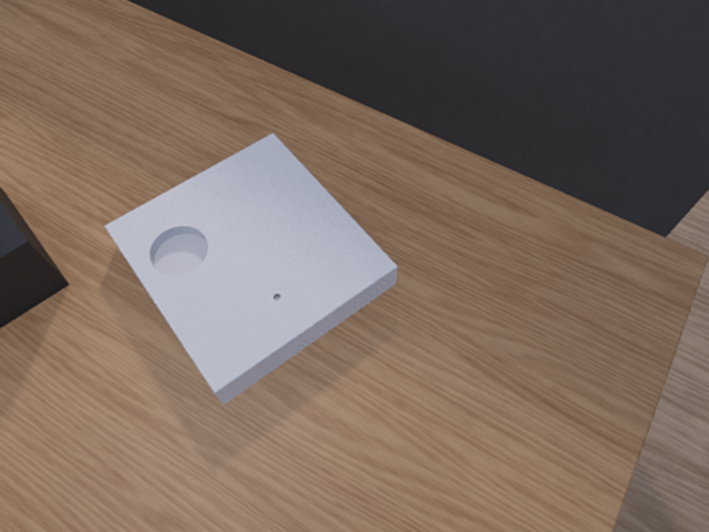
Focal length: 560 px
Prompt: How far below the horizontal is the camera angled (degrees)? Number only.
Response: 60

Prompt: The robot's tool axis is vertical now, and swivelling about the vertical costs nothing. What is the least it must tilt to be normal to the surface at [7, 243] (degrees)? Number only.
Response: 0

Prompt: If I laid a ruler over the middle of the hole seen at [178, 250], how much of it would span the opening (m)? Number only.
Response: 0.046

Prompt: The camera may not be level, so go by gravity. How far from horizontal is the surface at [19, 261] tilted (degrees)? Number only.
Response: 90

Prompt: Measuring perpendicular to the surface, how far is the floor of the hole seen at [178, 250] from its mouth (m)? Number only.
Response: 0.012

